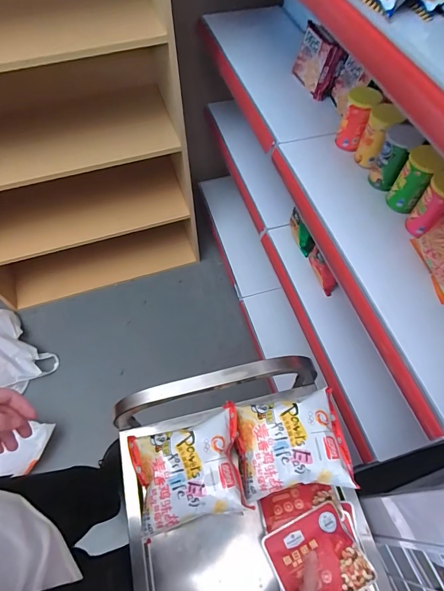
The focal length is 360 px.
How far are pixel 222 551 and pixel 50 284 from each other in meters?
1.282

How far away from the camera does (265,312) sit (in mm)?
1446

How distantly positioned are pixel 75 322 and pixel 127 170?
77.5cm

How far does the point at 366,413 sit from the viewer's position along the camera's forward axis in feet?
3.104

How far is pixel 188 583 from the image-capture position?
1.152 meters

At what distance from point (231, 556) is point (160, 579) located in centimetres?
25.7

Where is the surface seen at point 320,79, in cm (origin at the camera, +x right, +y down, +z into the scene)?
(24.6, -53.6, 89.6)

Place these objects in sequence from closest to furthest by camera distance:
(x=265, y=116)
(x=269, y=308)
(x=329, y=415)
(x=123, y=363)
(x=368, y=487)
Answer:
(x=329, y=415)
(x=368, y=487)
(x=265, y=116)
(x=269, y=308)
(x=123, y=363)

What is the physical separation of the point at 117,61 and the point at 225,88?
16.75 inches

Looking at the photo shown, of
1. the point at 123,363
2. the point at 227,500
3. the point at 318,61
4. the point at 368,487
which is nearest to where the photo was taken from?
the point at 227,500

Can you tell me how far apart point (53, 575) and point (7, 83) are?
144.1 cm

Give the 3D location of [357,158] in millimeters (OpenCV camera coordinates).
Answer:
(307, -309, 811)

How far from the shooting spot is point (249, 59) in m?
1.172

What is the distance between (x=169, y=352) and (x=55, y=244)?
65.4cm

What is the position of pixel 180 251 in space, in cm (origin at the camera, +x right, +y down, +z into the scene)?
(-19.3, -20.6, 167.4)

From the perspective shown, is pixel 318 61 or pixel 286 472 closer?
pixel 286 472

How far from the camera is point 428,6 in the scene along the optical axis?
17.84 inches

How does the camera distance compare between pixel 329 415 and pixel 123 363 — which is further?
pixel 123 363

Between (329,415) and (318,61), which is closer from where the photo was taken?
(329,415)

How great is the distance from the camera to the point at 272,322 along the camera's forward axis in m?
1.435

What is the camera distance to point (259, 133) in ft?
5.038

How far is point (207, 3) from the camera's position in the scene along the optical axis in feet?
3.730

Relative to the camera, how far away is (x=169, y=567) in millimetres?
1209
